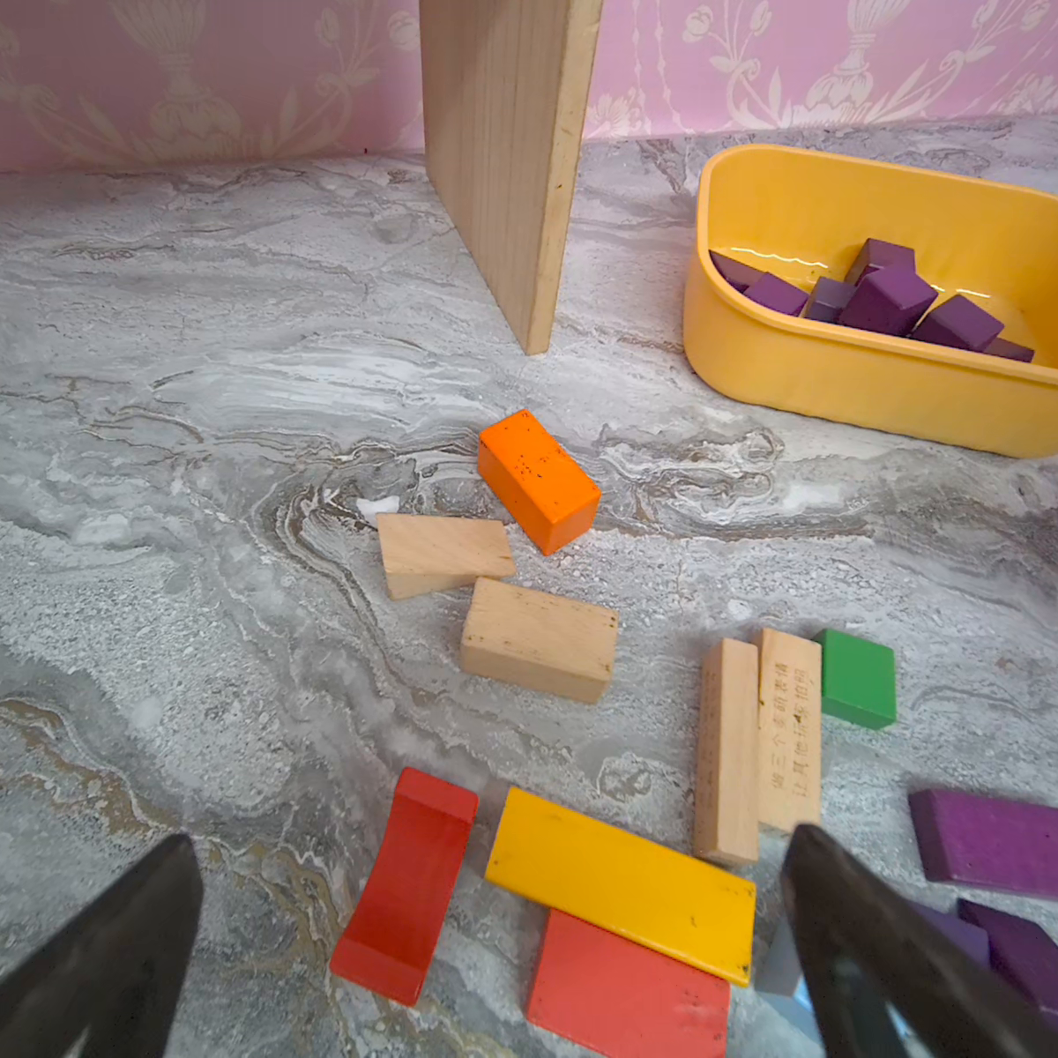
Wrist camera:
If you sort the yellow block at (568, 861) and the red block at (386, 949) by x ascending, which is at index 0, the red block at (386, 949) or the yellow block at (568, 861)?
the red block
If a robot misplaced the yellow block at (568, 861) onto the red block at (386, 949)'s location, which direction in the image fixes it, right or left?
right
